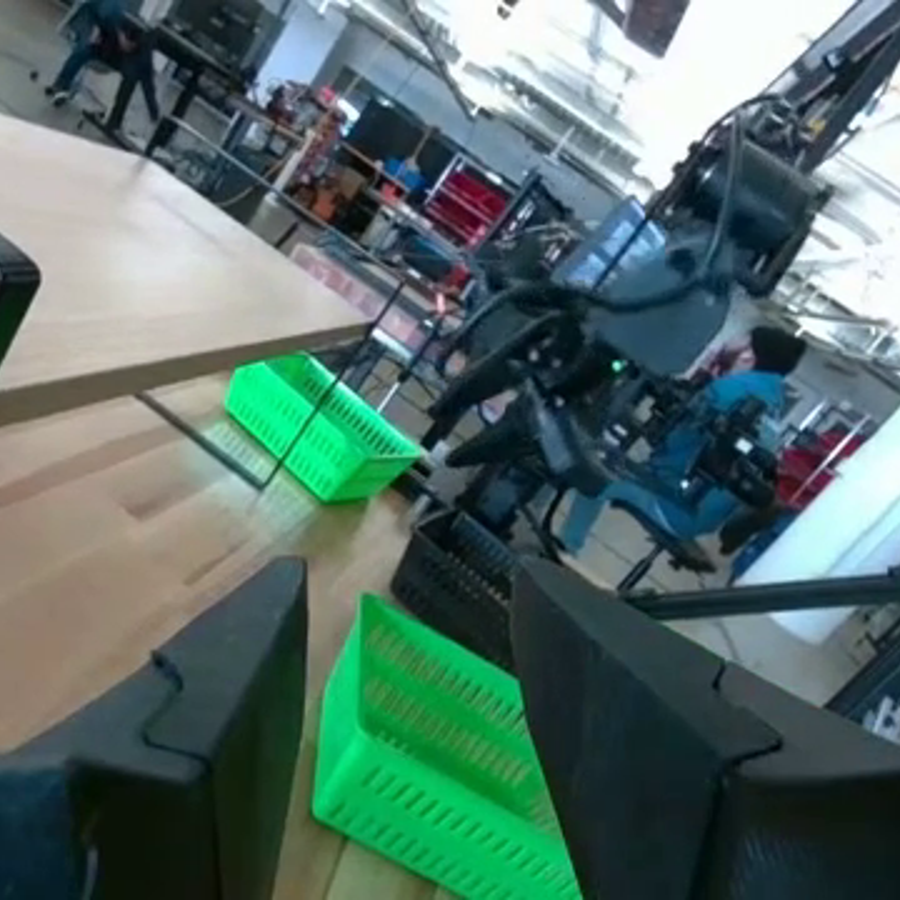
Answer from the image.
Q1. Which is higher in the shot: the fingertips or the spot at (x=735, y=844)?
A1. the fingertips

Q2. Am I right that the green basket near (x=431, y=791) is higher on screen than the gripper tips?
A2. no

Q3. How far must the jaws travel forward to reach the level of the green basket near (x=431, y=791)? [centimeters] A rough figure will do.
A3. 17 cm

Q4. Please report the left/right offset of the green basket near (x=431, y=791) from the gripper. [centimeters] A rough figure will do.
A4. 2 cm to the right

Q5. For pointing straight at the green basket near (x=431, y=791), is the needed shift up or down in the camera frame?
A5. down

